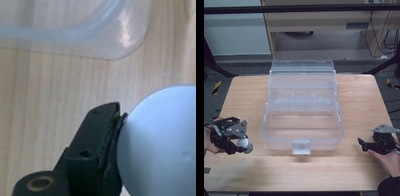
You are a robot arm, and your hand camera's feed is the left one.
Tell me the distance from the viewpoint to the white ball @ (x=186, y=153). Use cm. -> It's 8.3 centimetres away.
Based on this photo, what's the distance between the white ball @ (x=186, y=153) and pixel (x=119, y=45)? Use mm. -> Roughly 172 millimetres.
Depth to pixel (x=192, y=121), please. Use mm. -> Approximately 84 millimetres.
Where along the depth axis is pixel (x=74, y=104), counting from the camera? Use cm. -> The camera is 25.5 centimetres from pixel (x=74, y=104).
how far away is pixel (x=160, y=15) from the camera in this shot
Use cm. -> Approximately 23.8 centimetres.
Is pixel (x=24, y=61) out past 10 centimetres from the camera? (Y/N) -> Y
